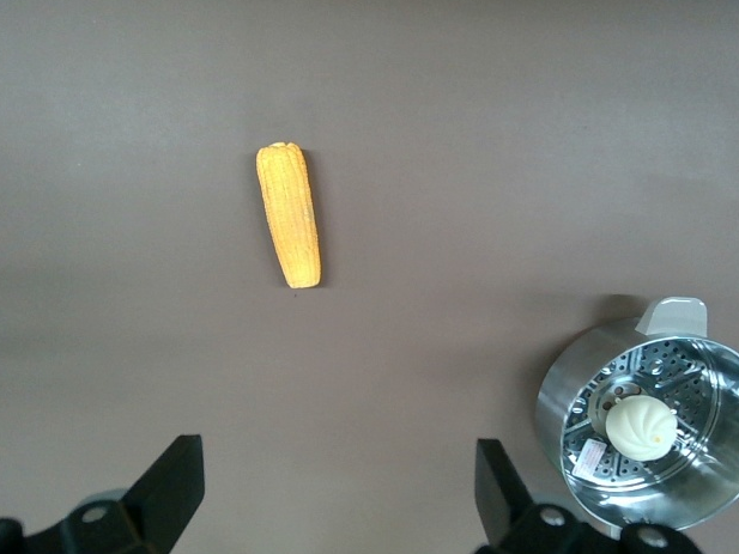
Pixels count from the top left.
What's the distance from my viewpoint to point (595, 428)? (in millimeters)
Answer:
571mm.
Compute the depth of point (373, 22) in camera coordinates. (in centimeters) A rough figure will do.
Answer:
48cm.
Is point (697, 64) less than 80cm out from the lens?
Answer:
Yes.
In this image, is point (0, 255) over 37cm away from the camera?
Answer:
Yes.
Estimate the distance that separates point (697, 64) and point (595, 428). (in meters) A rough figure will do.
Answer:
0.44m.
